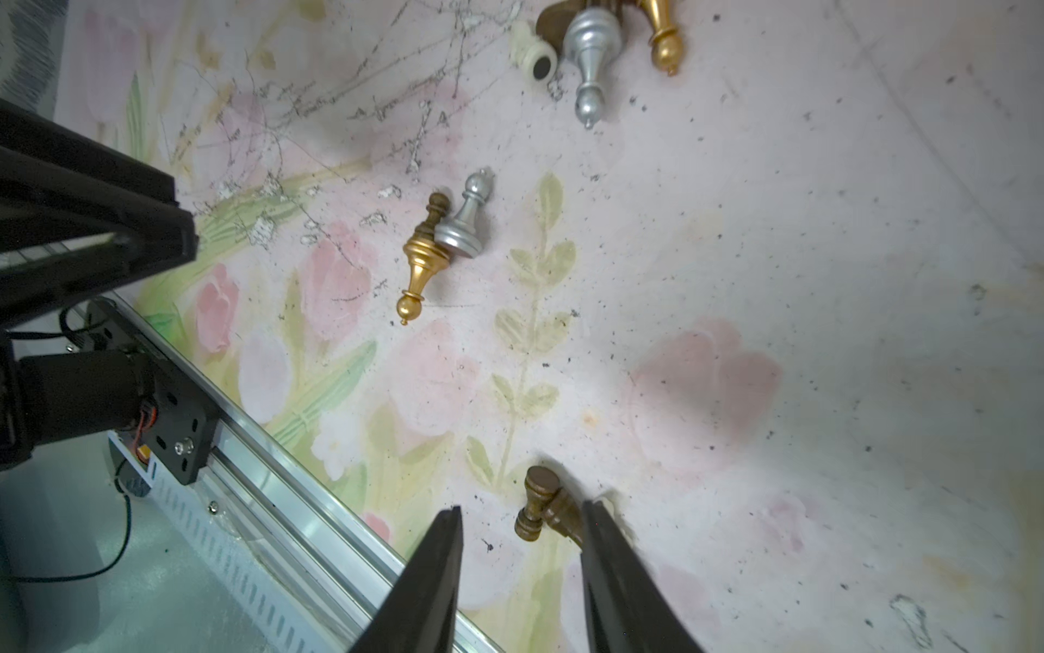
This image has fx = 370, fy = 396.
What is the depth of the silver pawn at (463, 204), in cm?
18.7
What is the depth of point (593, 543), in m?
0.08
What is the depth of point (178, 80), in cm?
29.9
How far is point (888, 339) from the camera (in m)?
0.14
